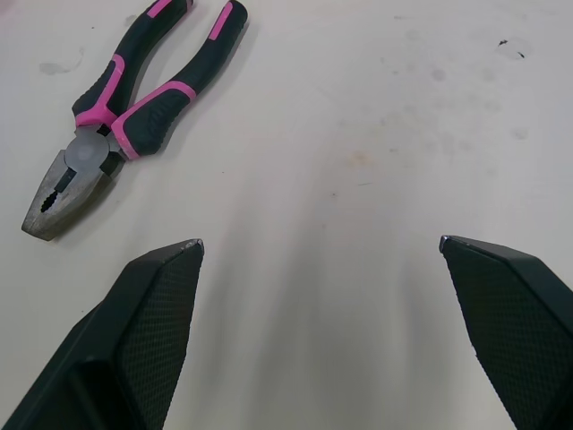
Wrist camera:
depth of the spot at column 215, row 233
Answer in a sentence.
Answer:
The spot at column 215, row 233 sits 164 millimetres from the camera.
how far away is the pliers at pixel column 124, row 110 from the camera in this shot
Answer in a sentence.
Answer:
The distance between the lens and the pliers at pixel column 124, row 110 is 179 millimetres.
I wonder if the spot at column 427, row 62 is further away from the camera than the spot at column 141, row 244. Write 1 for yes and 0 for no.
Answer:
1
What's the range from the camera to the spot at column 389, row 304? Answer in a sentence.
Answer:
The spot at column 389, row 304 has a depth from the camera of 148 millimetres.
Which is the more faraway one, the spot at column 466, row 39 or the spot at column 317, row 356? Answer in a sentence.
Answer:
Between the spot at column 466, row 39 and the spot at column 317, row 356, the object deeper in the scene is the spot at column 466, row 39.
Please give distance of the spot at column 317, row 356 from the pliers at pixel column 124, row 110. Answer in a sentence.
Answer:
Taking depth into account, the spot at column 317, row 356 and the pliers at pixel column 124, row 110 are 151 millimetres apart.
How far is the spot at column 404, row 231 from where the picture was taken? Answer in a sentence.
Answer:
The image puts the spot at column 404, row 231 at a depth of 160 millimetres.
